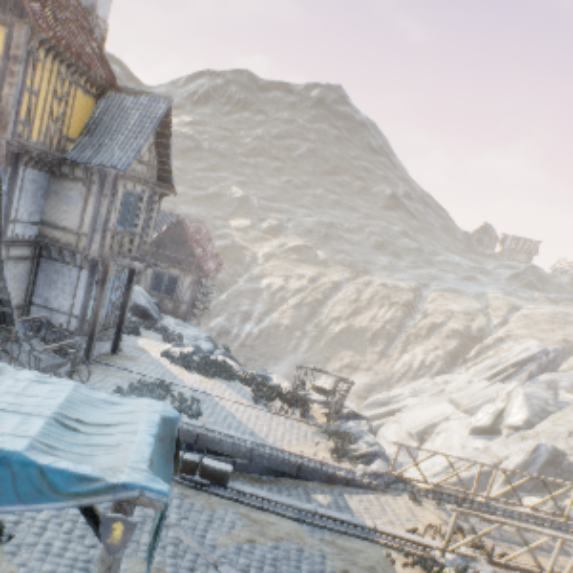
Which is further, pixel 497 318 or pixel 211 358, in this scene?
pixel 497 318

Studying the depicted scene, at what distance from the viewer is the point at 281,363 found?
61.3 metres

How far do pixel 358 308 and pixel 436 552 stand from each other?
190ft

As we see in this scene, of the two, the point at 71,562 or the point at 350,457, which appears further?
the point at 350,457

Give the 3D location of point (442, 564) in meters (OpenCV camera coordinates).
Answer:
(3.34, 6.13, 13.48)

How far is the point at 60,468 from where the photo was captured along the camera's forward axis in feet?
21.2

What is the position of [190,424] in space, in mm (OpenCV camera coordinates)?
(-2997, 4262, 18143)

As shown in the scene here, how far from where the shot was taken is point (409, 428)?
162ft

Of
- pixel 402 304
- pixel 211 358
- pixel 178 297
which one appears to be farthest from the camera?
pixel 402 304

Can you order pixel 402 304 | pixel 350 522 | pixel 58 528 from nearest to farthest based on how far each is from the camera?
1. pixel 58 528
2. pixel 350 522
3. pixel 402 304

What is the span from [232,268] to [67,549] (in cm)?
6641

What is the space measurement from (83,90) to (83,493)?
1728cm

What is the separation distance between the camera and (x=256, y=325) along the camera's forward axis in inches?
2583

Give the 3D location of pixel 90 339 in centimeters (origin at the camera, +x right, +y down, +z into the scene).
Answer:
(-716, 194, 2137)

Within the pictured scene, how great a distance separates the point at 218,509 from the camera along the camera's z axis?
13378 millimetres

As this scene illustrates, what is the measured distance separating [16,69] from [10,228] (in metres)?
4.96

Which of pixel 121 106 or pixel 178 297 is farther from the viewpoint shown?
pixel 178 297

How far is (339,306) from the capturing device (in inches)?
2836

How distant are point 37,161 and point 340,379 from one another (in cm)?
1349

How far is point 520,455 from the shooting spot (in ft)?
124

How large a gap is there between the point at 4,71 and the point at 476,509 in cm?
1792

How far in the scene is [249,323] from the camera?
216 feet

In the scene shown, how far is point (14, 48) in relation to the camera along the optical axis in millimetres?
16210
